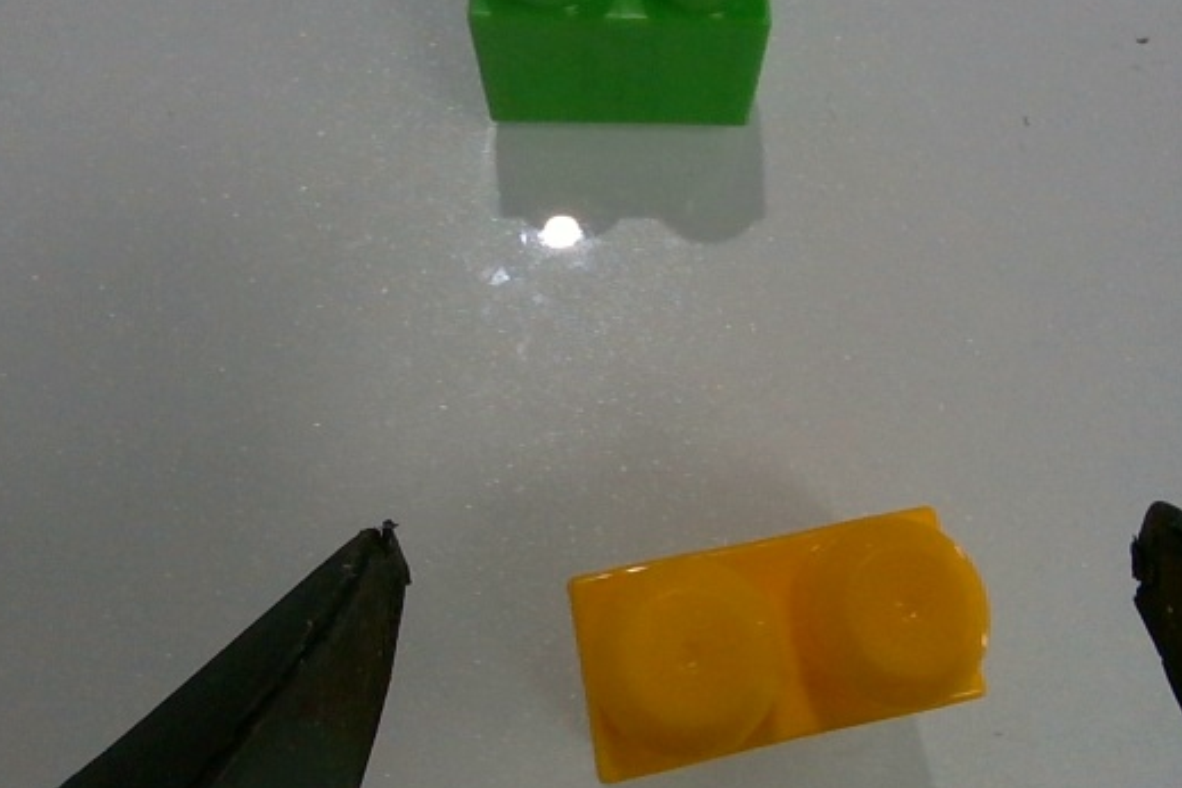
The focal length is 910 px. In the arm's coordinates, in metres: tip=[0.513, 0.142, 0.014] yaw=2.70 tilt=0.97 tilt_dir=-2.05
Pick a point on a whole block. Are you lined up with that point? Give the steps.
Whole block: pixel (782, 641)
Spot straight below the gripper: (706, 569)
Error right in the image ~ 0.012 m
Error up in the image ~ -0.009 m
Image right, in the arm's axes = (cos(yaw), sin(yaw)) = (cos(2.70), sin(2.70)) = (-0.904, 0.427)
Image up, in the arm's axes = (-sin(yaw), cos(yaw)) = (-0.427, -0.904)
Move = error right * image right + error up * image up = 0.012 * (-0.904, 0.427) + (-0.009) * (-0.427, -0.904) = (-0.007, 0.013) m
New position = tip + move = (0.513, 0.142) + (-0.007, 0.013) = (0.506, 0.155) m
Length of the move = sqrt((-0.007)**2 + 0.013**2) = 0.015 m
Lined up (within 0.02 m)? 0.015 < 0.02, so yes
